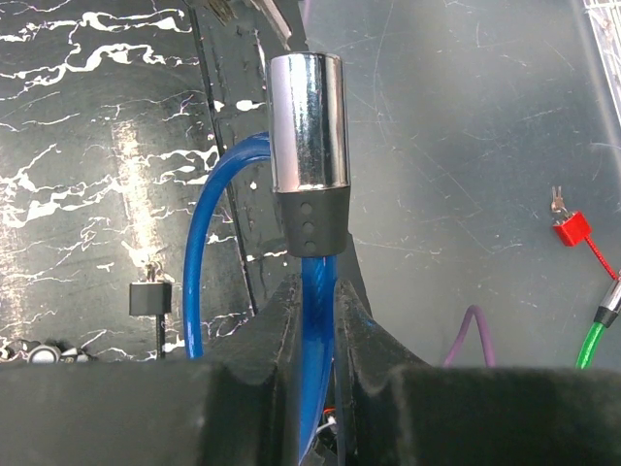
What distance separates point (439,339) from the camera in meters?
0.46 meters.
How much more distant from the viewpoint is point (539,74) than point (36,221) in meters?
0.10 meters.
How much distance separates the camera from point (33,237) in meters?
0.42 meters.
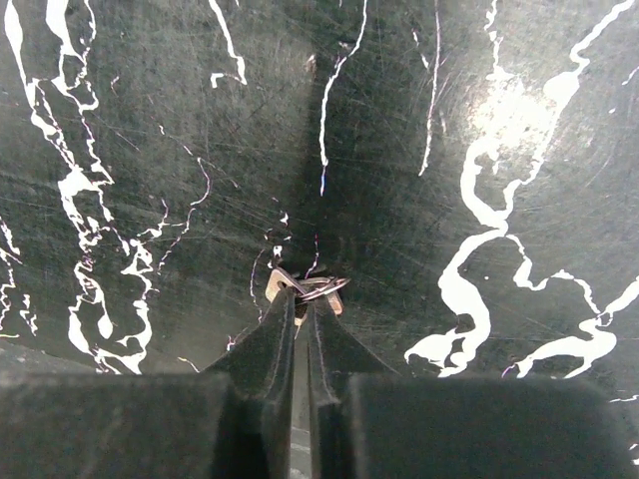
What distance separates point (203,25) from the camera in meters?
0.11 meters.
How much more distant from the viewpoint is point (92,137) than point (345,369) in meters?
0.05 meters.
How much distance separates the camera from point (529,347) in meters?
0.15 meters.
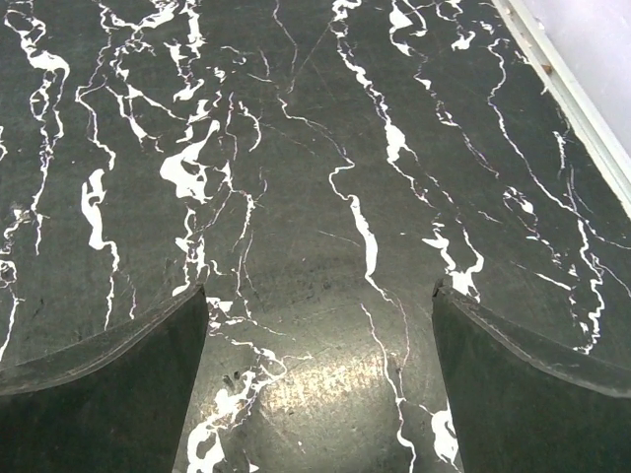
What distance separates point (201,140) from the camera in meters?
0.26 meters.
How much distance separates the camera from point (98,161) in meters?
0.26 meters.
